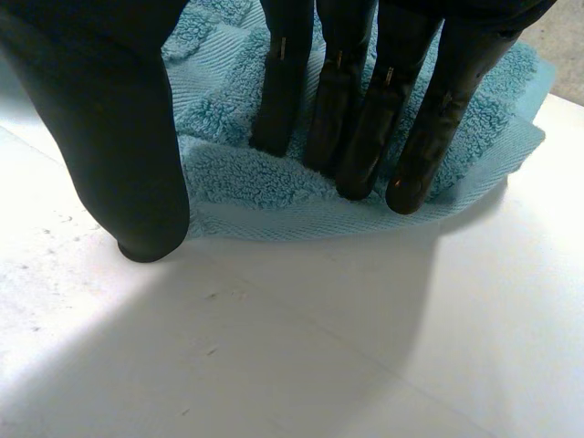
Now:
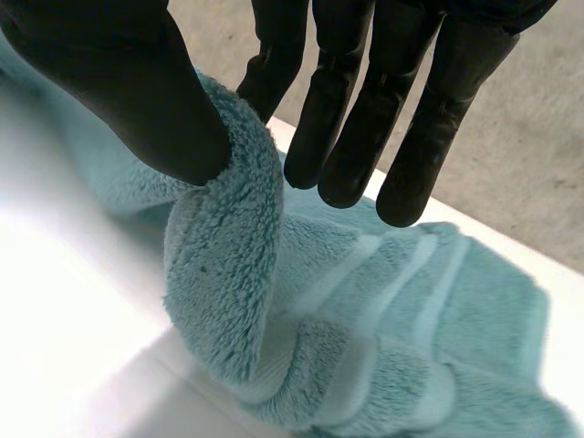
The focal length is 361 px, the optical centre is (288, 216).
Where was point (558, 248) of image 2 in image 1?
[583, 88]
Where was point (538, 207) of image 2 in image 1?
[561, 37]
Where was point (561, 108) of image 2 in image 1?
out of view
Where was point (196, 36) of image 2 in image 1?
out of view
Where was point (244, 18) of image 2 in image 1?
out of view
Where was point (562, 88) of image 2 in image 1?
out of view
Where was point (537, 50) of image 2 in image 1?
out of view
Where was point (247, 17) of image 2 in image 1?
out of view
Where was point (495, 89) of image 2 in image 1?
out of view
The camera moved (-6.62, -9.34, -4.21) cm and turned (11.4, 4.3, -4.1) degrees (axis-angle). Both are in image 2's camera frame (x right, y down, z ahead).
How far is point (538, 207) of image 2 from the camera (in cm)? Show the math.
Same point in image 1: (561, 37)
Lens distortion: small
Without the rotation = (561, 37) rotated by (-11.4, -4.3, 4.1) degrees = (513, 142)
Parallax in y = 142 - 207 = -65 px
Pixels from centre = 142 - 216 = -74 px
Depth = (focal length × move down - pixels from centre × move ahead) / parallax = (361 × (-9.34) - (-74) × (-4.21)) / (-65) = (-3371.74 - 311.54) / (-65) = -3683.28 / (-65) = 56.7 cm
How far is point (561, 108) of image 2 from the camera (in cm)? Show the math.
Same point in image 1: out of view, so can't triangulate
Depth ≈ 50.9 cm
